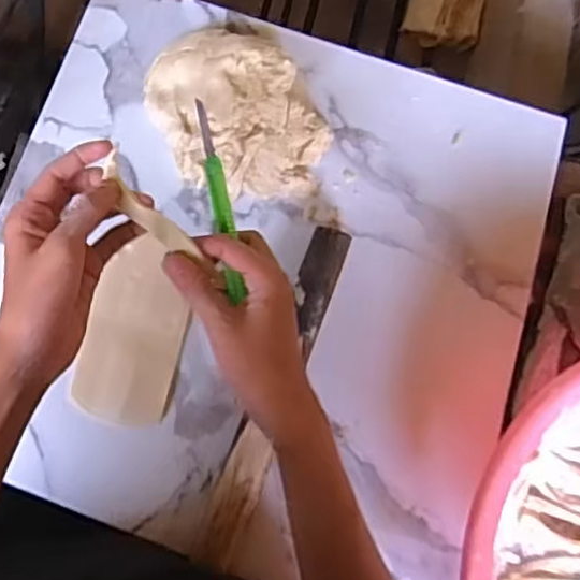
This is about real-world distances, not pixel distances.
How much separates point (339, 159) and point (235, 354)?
0.965 ft

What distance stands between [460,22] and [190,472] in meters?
0.84

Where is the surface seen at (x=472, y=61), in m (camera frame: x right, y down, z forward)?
(0.287, -0.371, 1.132)

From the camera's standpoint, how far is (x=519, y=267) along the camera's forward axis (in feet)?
2.35

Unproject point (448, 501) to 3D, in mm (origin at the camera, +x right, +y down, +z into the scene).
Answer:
(126, 171, 679)

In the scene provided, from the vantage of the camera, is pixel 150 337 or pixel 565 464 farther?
pixel 565 464

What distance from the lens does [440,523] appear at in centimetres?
67.4

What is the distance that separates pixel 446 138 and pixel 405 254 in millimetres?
127

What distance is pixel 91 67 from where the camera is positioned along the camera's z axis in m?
0.65

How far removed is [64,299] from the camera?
0.41 meters

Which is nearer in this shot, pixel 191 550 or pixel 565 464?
pixel 191 550

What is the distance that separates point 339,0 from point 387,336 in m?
0.69

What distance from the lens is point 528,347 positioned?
0.71 metres

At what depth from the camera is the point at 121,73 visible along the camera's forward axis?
0.66 m

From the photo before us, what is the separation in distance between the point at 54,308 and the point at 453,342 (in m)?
0.41

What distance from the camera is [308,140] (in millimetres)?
663

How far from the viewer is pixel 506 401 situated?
70.2cm

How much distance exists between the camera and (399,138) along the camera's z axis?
70.3cm

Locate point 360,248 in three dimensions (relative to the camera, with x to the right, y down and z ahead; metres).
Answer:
(0.062, -0.044, 0.685)

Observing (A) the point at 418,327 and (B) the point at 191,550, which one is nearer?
(B) the point at 191,550
